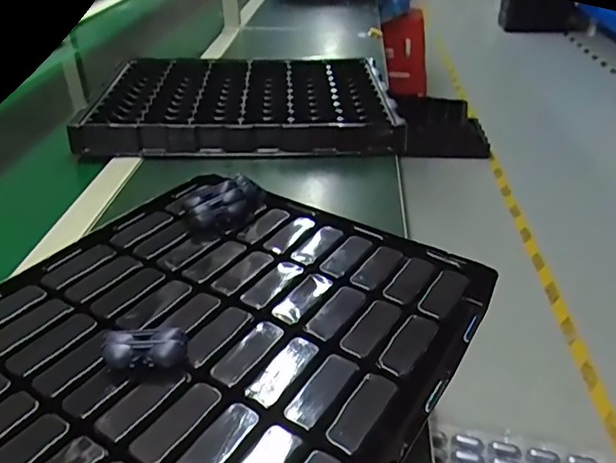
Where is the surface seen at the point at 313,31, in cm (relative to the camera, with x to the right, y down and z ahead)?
(1.8, -68.7, 188.6)

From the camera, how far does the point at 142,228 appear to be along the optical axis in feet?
1.737

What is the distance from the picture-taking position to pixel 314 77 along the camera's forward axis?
0.986m

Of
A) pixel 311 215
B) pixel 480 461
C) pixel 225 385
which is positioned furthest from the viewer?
pixel 480 461

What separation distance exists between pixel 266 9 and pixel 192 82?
35.23 inches

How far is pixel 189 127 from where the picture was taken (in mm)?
739

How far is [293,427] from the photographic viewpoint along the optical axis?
1.126 ft

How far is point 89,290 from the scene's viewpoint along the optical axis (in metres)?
0.452

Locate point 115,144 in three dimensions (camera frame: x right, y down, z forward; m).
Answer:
(-0.263, -0.119, 0.748)

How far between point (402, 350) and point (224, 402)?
13.1cm

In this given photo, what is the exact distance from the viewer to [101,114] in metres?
0.799

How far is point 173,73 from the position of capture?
0.956m

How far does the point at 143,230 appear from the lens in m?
0.527

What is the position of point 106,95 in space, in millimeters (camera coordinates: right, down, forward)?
(-310, -209, 846)

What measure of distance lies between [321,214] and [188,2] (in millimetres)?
1095

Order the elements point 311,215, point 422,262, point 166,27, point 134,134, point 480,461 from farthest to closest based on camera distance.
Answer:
1. point 166,27
2. point 480,461
3. point 134,134
4. point 311,215
5. point 422,262

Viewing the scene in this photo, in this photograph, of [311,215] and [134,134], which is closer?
[311,215]

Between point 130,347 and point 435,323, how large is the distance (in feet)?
0.736

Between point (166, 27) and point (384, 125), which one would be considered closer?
point (384, 125)

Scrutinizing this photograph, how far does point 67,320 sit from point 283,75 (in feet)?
2.145

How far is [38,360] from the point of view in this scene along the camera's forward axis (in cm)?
38.9

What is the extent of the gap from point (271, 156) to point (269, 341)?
1.306ft

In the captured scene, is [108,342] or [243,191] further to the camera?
[243,191]
